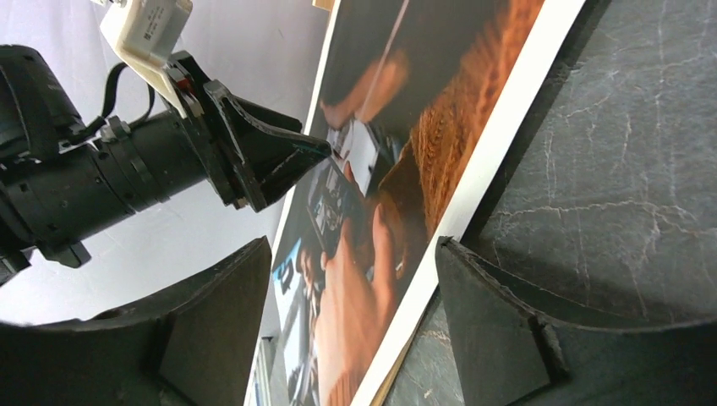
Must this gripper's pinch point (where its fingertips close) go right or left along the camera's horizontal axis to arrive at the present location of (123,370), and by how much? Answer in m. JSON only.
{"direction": "left", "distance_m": 0.034}

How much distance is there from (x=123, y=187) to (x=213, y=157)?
5.9 cm

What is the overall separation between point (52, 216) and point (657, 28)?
0.298m

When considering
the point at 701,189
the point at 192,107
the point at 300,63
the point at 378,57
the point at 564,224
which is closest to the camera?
the point at 701,189

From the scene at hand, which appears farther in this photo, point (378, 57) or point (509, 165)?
point (378, 57)

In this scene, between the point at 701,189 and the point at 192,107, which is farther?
the point at 192,107

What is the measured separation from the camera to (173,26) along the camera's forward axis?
20.4cm

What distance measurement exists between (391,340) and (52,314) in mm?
481

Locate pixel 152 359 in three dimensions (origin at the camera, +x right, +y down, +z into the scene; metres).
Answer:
(-0.035, 0.026, 0.062)

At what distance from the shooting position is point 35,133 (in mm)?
214

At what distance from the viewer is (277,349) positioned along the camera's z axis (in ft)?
1.529

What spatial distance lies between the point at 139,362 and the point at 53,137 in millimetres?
231

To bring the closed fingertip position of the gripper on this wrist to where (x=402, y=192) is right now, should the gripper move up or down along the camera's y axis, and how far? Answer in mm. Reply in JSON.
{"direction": "up", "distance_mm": 23}

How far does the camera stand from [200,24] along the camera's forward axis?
0.366 m

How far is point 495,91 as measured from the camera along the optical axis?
0.141 metres

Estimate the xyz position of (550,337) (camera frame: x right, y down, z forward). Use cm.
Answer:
(3.2, 2.2, 6.0)

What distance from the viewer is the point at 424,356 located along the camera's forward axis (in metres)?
0.174

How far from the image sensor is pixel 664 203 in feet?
0.291

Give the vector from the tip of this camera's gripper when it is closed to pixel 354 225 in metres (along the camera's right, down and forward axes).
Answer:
(0.000, -0.002, 0.113)

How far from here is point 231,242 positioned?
0.489m

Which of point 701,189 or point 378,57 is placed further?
point 378,57

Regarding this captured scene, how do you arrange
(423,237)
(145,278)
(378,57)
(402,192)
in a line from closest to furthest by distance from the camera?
(423,237) → (402,192) → (378,57) → (145,278)

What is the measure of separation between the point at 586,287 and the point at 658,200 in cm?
3.0

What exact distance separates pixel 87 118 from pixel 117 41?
23.2cm

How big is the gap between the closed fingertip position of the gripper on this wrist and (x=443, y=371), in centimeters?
7.0

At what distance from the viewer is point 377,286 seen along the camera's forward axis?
217 millimetres

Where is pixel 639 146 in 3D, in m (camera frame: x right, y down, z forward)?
(0.074, -0.015, 0.095)
